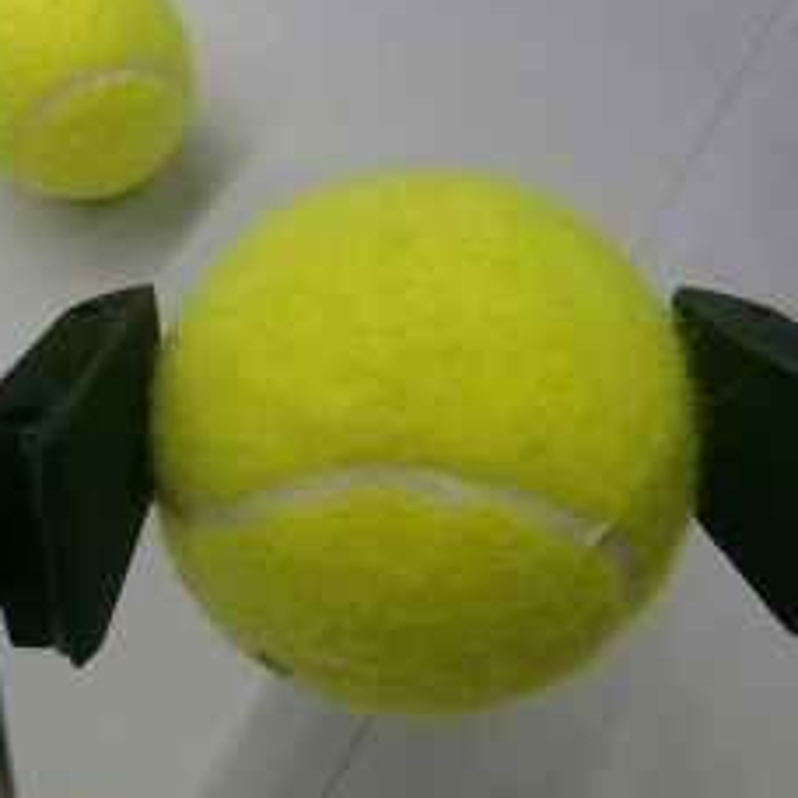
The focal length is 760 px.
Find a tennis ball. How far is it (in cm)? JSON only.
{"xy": [421, 428], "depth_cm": 8.0}
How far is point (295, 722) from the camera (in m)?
0.165
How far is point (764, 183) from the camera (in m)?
0.231
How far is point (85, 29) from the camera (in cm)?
17.6
